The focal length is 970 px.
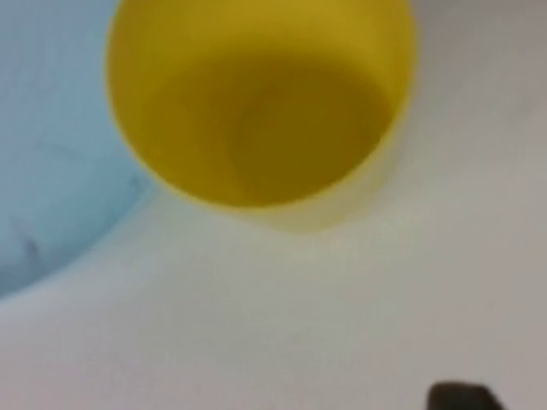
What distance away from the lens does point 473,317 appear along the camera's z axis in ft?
1.05

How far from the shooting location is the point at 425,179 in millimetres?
331

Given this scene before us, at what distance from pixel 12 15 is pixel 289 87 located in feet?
0.37

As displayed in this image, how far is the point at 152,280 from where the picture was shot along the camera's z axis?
34.5 cm

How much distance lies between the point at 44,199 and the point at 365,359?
0.430 feet

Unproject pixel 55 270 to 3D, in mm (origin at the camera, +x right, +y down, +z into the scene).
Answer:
(-79, 24, 352)

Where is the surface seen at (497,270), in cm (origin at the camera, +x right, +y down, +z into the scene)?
(7.3, 2.1, 32.2)

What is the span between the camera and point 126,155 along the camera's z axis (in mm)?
356

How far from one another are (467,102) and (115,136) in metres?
0.13

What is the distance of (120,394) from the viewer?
340 millimetres

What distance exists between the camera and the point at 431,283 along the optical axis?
32.5 centimetres

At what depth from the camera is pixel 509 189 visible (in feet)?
1.07

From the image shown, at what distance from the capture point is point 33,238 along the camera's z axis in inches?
14.04

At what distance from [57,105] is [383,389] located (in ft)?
0.52

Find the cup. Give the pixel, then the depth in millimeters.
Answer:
(263, 60), 339 millimeters
